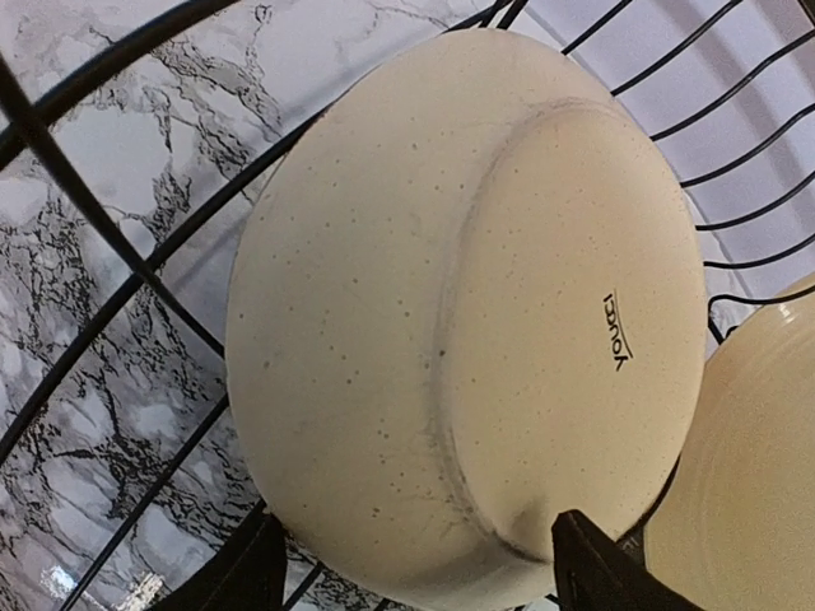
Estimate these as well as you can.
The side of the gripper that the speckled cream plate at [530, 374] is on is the right.
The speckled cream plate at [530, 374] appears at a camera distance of 96 millimeters.
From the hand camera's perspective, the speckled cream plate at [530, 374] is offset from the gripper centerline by 35 millimeters up.
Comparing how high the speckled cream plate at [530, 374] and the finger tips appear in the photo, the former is higher.
